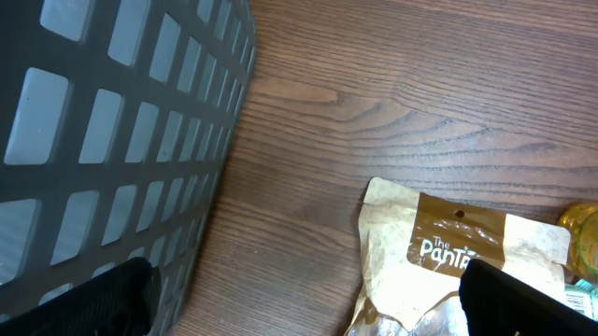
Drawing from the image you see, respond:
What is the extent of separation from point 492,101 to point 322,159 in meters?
0.15

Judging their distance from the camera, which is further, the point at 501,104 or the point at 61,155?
the point at 501,104

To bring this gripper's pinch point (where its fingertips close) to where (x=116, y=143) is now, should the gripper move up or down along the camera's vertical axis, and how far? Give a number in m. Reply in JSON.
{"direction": "up", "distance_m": 0.044}

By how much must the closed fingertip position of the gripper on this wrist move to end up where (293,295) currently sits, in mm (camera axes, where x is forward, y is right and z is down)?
(189, -5, 85)

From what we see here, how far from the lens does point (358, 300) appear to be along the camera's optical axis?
0.27 metres

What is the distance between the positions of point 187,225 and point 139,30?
0.16m

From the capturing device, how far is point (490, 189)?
259 millimetres

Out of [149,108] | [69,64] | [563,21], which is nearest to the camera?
[69,64]

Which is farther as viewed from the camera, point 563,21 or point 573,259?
point 563,21

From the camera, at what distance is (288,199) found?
0.28 metres

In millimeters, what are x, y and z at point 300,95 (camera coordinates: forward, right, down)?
(282, 0, -68)

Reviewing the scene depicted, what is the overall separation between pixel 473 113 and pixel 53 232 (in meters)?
0.29

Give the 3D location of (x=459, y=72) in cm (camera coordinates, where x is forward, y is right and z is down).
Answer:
(26.2, 13.8, -8.4)

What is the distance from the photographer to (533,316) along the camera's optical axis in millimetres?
65

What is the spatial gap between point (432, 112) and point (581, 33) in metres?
0.13

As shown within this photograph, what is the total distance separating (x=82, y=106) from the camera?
0.320ft

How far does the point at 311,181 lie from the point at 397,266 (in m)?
0.10

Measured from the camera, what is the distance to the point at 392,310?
235 millimetres

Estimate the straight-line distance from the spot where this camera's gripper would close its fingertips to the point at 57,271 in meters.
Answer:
0.09

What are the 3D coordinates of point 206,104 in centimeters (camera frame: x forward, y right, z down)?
(19.7, -6.1, -4.2)

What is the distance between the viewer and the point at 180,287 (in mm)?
270

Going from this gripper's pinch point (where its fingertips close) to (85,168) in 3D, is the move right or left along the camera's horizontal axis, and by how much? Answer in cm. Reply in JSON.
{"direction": "left", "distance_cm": 7.5}

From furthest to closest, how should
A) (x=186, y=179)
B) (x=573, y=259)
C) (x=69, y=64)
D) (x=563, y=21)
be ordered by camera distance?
(x=563, y=21), (x=573, y=259), (x=186, y=179), (x=69, y=64)

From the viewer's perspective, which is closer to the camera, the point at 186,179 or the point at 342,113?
the point at 186,179

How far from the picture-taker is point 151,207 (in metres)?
0.17

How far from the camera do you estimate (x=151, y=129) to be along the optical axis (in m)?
0.14

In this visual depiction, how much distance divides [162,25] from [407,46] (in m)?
0.21
